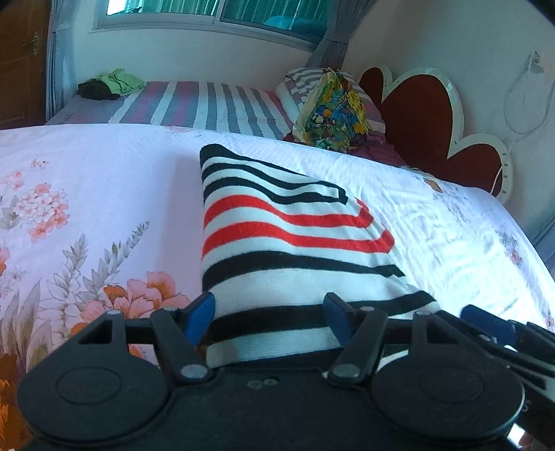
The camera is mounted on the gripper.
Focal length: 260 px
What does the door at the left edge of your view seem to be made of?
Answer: Dark brown wood
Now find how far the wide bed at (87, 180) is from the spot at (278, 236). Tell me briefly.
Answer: approx 10.2 in
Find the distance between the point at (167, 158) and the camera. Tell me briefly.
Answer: Approximately 13.5 in.
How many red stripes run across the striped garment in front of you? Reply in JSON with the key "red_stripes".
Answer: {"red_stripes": 2}
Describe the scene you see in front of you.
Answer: A striped garment in white, black and red lies on a pale, flower-patterned sheet, with your black gripper in the foreground. Behind it is a surface with a striped cover, holding a small dark and green bundle and a colorful patterned item. There is a window with curtains at the back and a dark brown headboard with a cream scalloped edge on the right.
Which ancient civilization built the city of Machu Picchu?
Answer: Machu Picchu was built by the Inca civilization.
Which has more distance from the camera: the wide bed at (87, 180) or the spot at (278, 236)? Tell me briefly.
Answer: Probably the wide bed.
